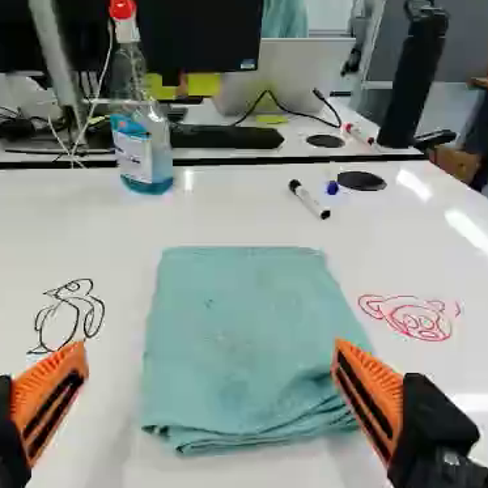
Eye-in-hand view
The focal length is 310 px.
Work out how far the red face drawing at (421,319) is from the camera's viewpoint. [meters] Roughly 0.319m.
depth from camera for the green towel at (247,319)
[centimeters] The green towel at (247,319) sits about 29.9cm away.
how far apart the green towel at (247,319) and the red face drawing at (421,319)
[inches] Best guess: 7.2in.
